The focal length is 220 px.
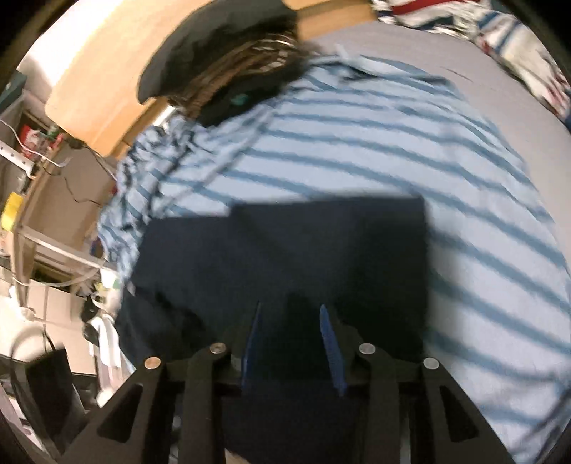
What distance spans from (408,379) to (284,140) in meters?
0.293

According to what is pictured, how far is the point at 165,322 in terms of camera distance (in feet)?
0.676

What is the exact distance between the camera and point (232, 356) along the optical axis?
0.075m

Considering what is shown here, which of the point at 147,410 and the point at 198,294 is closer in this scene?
the point at 147,410

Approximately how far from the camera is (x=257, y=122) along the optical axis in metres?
0.308

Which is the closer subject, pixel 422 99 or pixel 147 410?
pixel 147 410

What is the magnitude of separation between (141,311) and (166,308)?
58 mm

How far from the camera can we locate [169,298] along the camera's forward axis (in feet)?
0.721

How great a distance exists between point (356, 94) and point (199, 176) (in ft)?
0.879

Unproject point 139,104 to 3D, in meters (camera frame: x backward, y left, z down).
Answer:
(-0.385, 0.380, -0.379)

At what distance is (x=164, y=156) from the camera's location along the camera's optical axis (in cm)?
35.1

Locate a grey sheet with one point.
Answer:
(410, 46)

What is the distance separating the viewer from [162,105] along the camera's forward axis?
438 millimetres

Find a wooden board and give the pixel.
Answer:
[92,81]

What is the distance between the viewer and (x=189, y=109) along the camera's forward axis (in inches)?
12.62

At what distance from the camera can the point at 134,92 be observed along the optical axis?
1.123 feet

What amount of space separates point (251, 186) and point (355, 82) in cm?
22.8

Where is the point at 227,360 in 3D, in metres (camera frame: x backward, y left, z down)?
(-0.074, 0.022, 0.042)

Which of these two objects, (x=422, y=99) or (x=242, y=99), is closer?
(x=422, y=99)
